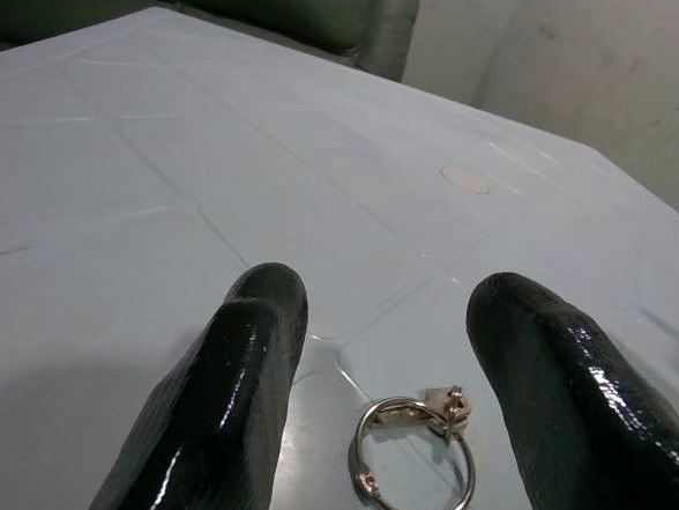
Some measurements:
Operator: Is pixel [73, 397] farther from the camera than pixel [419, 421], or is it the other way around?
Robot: Pixel [419, 421] is more distant.
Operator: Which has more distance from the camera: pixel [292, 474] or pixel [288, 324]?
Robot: That would be pixel [292, 474].
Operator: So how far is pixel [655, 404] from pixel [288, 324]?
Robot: Looks like 59 mm.
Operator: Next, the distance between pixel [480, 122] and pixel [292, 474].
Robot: Somewhere around 693 mm.
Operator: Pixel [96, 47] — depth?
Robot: Looks like 434 mm.
